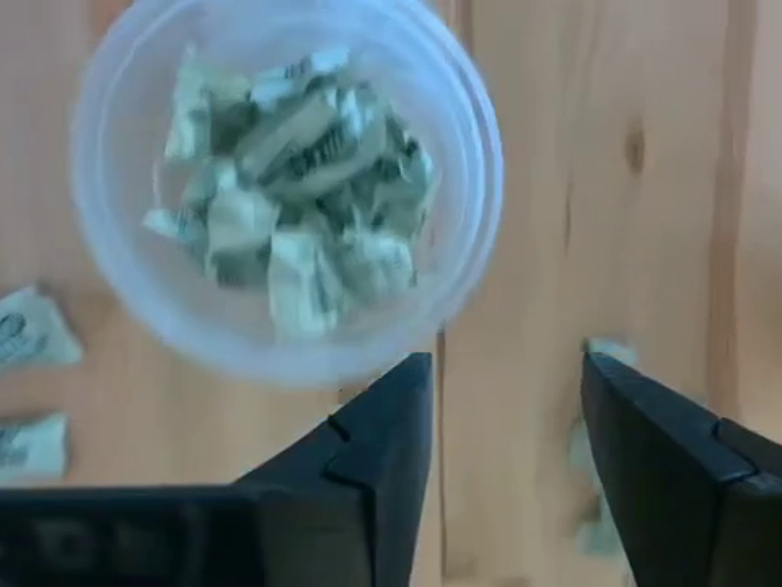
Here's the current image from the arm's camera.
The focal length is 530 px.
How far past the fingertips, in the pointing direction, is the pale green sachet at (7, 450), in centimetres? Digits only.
8
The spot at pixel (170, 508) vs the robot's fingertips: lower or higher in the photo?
lower
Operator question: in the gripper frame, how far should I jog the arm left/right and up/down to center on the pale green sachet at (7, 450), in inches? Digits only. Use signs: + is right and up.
[-8, -3]
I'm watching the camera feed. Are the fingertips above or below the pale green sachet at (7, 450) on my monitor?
above
